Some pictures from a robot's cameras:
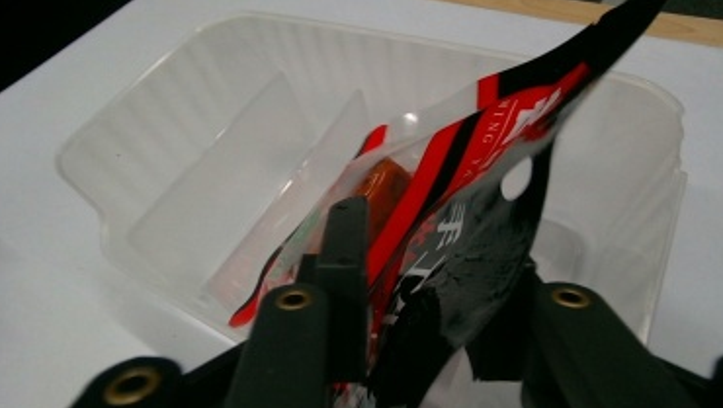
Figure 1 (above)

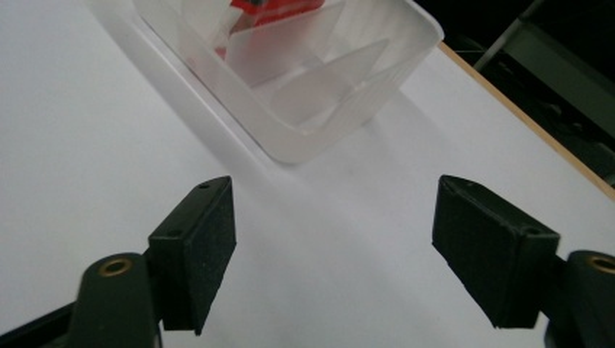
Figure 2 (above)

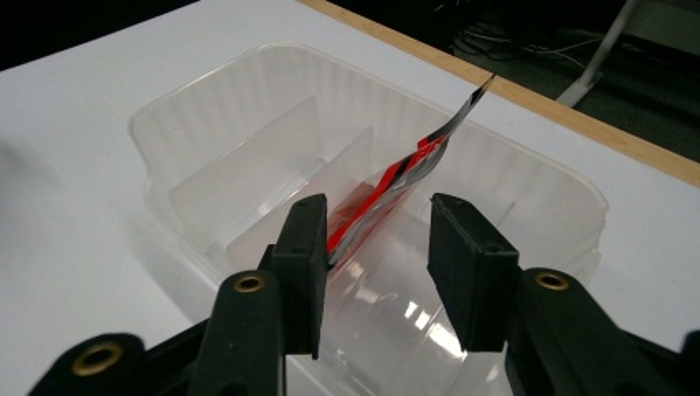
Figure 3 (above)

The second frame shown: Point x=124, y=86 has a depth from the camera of twenty-three centimetres.
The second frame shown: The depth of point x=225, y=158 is twenty-three centimetres.
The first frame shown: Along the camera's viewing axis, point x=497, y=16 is thirty-five centimetres out.
